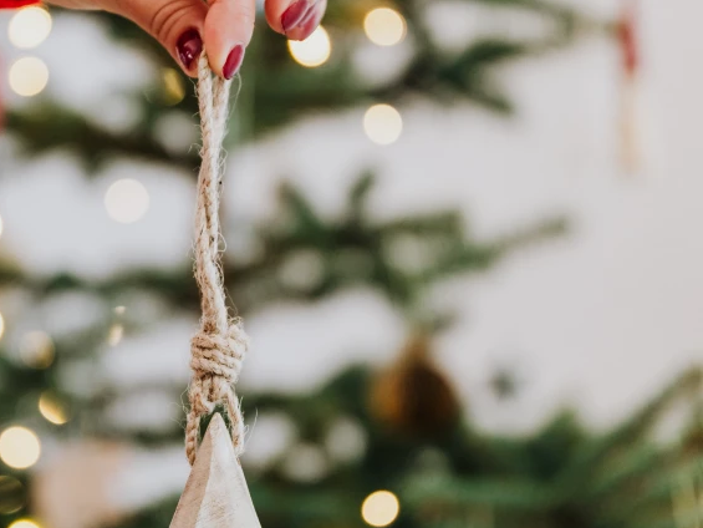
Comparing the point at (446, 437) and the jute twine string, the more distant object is the point at (446, 437).
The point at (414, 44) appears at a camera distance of one hundred fourteen centimetres.
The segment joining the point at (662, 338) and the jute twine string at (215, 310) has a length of one hundred thirteen centimetres.
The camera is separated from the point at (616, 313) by one hundred sixty-seven centimetres.
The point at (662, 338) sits one hundred sixty-five centimetres from the camera.
